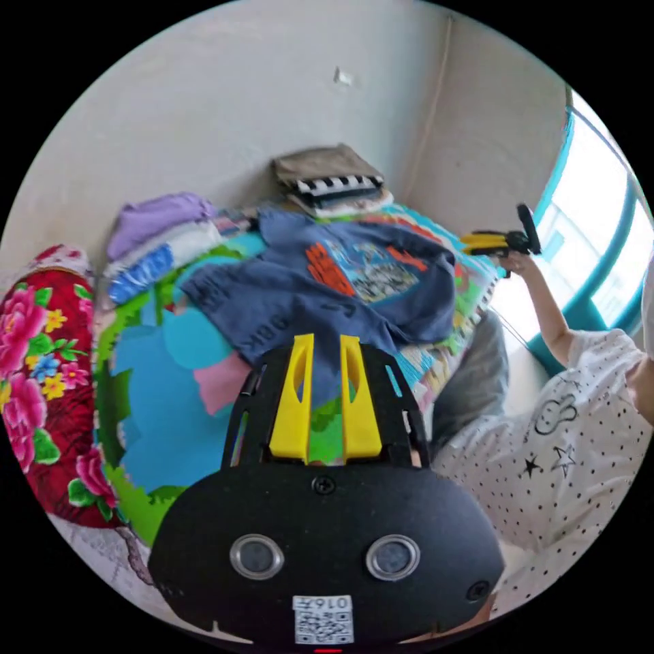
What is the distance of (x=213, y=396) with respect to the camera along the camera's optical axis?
29.1 centimetres

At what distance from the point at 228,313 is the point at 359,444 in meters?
0.411

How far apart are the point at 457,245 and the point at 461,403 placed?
68.4 cm

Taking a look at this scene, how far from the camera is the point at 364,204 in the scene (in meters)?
0.773

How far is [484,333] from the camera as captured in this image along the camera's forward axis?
0.509m

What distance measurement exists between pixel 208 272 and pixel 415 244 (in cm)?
64.2

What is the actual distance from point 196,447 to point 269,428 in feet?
0.986

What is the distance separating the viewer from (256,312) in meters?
0.399

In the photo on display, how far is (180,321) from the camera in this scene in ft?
1.213

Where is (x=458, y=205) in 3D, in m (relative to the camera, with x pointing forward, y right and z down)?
(1.278, 1.158, -1.144)

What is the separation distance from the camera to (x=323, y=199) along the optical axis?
0.673 metres

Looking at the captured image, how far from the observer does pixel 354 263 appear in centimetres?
53.5

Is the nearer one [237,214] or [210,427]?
[210,427]

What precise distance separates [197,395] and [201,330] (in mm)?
148

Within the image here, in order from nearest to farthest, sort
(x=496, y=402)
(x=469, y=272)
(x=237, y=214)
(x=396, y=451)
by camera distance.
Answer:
(x=396, y=451), (x=496, y=402), (x=469, y=272), (x=237, y=214)

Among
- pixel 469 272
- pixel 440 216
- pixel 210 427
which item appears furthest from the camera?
pixel 440 216

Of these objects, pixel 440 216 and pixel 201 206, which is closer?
pixel 201 206

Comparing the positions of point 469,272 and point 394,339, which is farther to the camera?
point 469,272

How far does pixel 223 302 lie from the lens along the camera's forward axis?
40.5cm

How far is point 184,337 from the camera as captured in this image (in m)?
0.348

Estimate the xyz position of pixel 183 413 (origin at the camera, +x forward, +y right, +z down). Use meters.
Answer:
(0.262, -0.260, 0.144)

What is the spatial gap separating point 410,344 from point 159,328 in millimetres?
592

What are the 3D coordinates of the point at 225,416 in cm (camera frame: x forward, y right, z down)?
(27.5, -17.5, 14.2)
